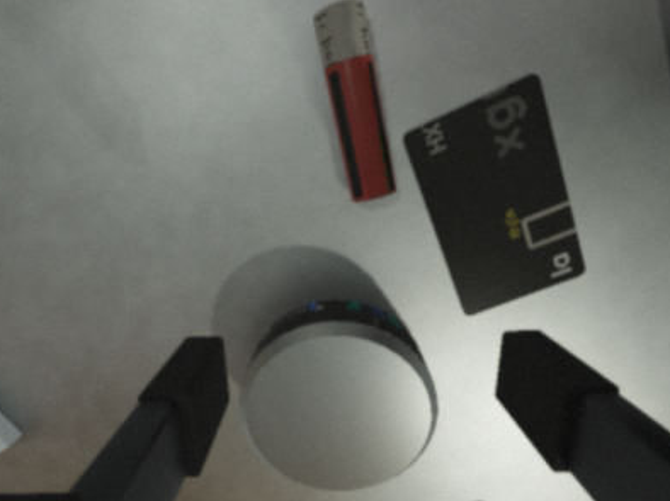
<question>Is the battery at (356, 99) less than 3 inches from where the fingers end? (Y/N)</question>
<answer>N</answer>
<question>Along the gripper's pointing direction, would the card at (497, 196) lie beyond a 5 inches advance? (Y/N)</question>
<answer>N</answer>
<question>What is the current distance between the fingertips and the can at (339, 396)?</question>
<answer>2.2 inches</answer>
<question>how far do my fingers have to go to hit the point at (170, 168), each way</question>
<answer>3.0 inches left; 2.1 inches up; 3.1 inches forward</answer>
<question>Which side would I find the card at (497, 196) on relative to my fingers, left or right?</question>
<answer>Right</answer>
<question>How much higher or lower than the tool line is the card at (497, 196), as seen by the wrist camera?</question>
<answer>1.7 inches up</answer>
